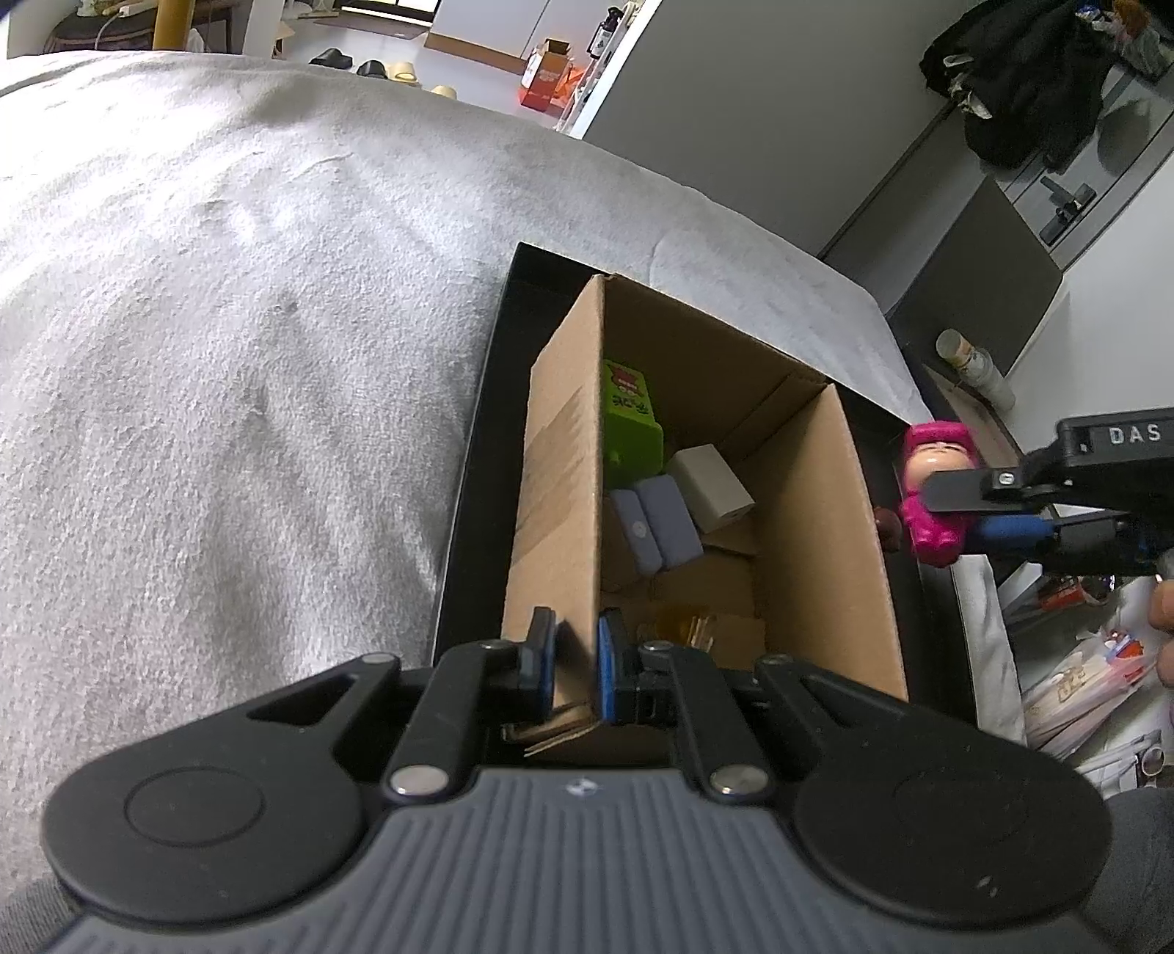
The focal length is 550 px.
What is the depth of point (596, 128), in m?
1.360
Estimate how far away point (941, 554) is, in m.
0.185
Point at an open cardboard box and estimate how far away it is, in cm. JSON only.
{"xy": [807, 527], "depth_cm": 27.6}
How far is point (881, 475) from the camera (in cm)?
46.0
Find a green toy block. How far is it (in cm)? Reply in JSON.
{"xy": [630, 426], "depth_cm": 25.5}
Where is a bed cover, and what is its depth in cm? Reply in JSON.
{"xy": [219, 366], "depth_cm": 23.7}
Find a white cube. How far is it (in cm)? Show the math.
Location: (707, 480)
Opposite edges: (684, 449), (731, 523)
Span in pixels = sqrt((731 - 684)**2 + (523 - 449)**2) = 88 px
Real span ~ 5.0 cm
Distance from the camera = focal length * real span / span in pixels = 550 * 5.0 / 88 = 31.2 cm
